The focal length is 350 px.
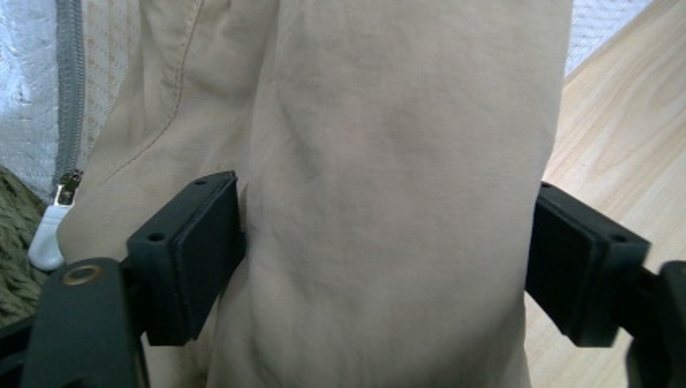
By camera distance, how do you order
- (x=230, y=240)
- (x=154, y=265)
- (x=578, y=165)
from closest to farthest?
(x=154, y=265) → (x=230, y=240) → (x=578, y=165)

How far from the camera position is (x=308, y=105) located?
0.222 feet

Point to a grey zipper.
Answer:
(70, 89)

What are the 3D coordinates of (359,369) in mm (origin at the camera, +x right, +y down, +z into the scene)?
(3, 30, 60)

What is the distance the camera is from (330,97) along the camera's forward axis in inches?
2.59

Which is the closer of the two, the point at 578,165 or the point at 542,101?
the point at 542,101

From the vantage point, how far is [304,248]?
66 millimetres

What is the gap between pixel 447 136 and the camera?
0.201 ft

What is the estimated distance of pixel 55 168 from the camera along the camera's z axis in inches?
4.39

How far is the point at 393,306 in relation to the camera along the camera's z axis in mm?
61

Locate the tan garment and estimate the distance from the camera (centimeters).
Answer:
(389, 162), 6.3 centimeters

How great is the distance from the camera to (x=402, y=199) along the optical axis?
6.2cm

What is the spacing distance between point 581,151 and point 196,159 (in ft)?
0.534

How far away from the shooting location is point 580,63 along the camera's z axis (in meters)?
0.165

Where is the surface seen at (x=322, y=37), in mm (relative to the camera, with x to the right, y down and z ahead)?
(-4, -30, 67)

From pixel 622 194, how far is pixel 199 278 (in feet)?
0.589

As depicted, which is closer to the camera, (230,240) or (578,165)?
(230,240)

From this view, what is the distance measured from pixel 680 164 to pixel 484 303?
0.171m
